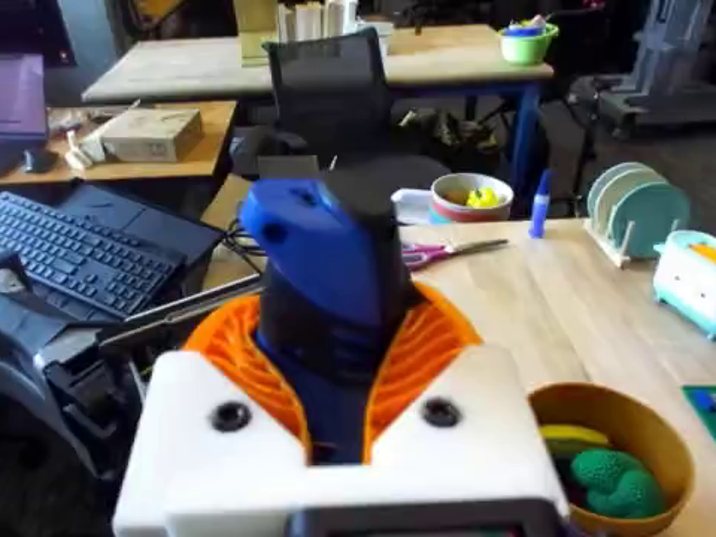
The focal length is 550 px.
The offset in depth of the surface at (610,21) relative to the surface at (674,108) is 2.1 ft.
The distance between the camera and the surface at (130,169) comes out to 4.0 ft.
Of the two, the surface at (524,151) and the surface at (149,294), the farther is the surface at (524,151).
